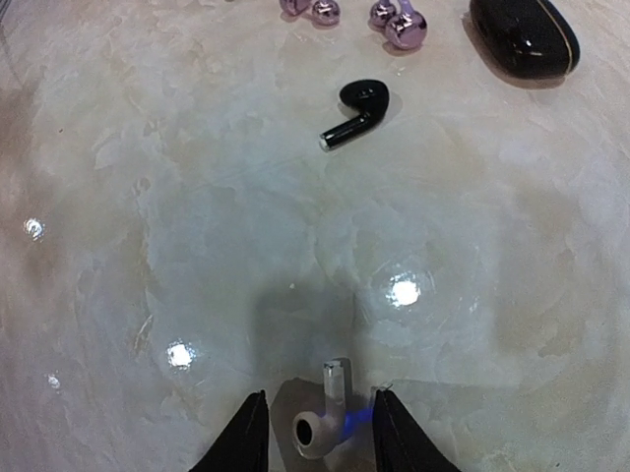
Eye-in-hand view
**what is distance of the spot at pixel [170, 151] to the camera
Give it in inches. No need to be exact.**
5 in

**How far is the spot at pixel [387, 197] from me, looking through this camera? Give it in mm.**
112 mm

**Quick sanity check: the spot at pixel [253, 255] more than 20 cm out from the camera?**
no

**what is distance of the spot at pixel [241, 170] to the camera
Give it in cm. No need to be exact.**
12 cm

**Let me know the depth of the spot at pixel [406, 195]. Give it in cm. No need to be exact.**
11 cm

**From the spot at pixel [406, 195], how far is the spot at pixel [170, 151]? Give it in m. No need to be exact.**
0.10 m

